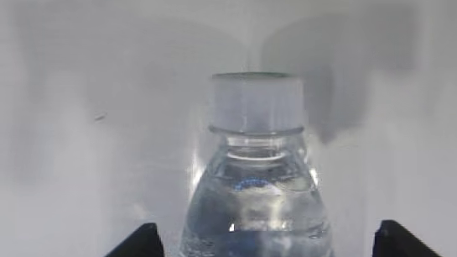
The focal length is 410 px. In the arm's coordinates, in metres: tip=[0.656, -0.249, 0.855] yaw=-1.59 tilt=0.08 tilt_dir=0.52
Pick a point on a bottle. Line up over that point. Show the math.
Bottle: at (256, 247)
Where the gripper would land: (267, 210)
Error right in the image ~ -0.003 m
Error up in the image ~ -0.011 m
Image right, in the arm's axes = (cos(yaw), sin(yaw)) = (cos(-1.59), sin(-1.59)) = (-0.019, -1.000)
Image up, in the arm's axes = (-sin(yaw), cos(yaw)) = (1.000, -0.019)
Move = error right * image right + error up * image up = -0.003 * (-0.019, -1.000) + (-0.011) * (1.000, -0.019) = (-0.011, 0.003) m
New position = tip + move = (0.656, -0.249) + (-0.011, 0.003) = (0.645, -0.246) m
Length of the move = sqrt((-0.011)**2 + 0.003**2) = 0.011 m
Already lined up (within 0.02 m)? 0.011 < 0.02, so yes
